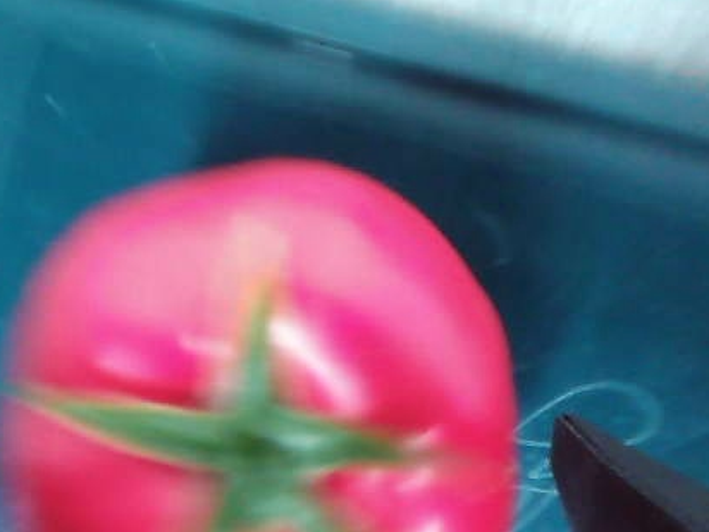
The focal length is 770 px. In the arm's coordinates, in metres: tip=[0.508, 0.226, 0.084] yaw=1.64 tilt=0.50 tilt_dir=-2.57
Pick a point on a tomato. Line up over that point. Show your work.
Tomato: at (257, 417)
Going straight down, the gripper lands at: (271, 442)
Offset right in the image ≈ 0.005 m
Offset up in the image ≈ 0.008 m
Image right, in the arm's axes = (cos(yaw), sin(yaw)) = (cos(1.64), sin(1.64)) = (-0.069, 0.998)
Image up, in the arm's axes = (-sin(yaw), cos(yaw)) = (-0.998, -0.069)
Move = offset right * image right + offset up * image up = 0.005 * (-0.069, 0.998) + 0.008 * (-0.998, -0.069) = (-0.008, 0.004) m
Goal = tip + move = (0.508, 0.226) + (-0.008, 0.004) = (0.500, 0.230) m
Distance to move = sqrt((-0.008)^2 + 0.004^2) = 0.009 m
Lined up already (within 0.02 m)? 0.009 < 0.02, so yes
